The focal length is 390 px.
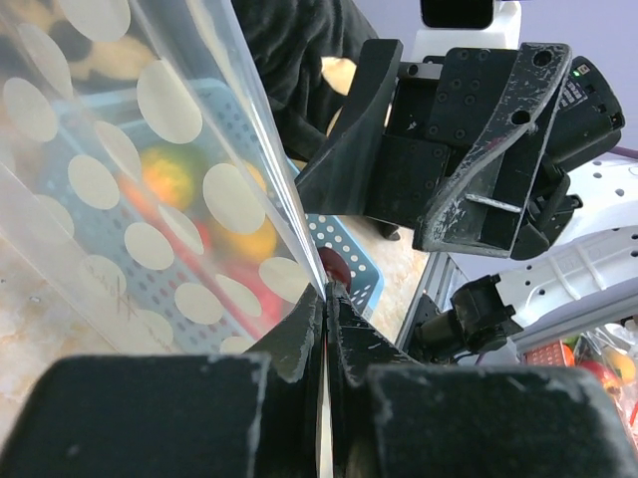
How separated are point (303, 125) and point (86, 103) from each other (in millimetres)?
364

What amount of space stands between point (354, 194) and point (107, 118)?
122 mm

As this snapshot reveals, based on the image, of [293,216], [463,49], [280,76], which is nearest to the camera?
[293,216]

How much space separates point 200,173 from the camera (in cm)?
15.1

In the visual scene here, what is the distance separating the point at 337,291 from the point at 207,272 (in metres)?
0.07

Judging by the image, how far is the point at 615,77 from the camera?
0.55 meters

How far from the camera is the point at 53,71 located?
6.03 inches

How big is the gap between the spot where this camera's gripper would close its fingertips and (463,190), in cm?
6.6

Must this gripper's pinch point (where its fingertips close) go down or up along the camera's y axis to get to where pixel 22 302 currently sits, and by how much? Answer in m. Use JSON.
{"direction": "down", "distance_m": 0.024}

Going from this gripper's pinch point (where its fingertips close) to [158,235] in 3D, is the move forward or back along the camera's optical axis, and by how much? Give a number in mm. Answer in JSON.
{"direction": "forward", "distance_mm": 26}

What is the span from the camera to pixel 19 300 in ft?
0.87

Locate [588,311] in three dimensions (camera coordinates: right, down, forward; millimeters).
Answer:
(514, 139, 749)

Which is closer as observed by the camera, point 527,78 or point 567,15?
point 527,78

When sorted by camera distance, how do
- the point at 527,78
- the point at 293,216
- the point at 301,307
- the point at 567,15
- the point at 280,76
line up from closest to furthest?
the point at 301,307
the point at 293,216
the point at 527,78
the point at 280,76
the point at 567,15

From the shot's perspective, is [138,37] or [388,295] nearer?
[138,37]

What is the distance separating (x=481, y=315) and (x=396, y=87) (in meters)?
0.37

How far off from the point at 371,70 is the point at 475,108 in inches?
2.33

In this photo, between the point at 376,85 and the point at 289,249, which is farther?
the point at 376,85

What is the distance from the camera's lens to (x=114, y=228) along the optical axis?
18.4 cm

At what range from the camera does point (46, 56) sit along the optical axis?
15.1 centimetres

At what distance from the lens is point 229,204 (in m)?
0.15

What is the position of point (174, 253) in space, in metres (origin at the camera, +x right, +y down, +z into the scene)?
(-0.068, 0.006, 0.178)

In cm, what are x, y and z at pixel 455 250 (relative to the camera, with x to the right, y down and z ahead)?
(5.4, 0.4, 16.0)

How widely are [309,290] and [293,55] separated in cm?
38.4

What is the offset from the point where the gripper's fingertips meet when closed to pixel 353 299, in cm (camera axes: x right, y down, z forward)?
(3.2, 4.8, 29.3)

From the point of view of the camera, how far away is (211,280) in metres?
0.18

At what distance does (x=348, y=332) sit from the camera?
9.7cm
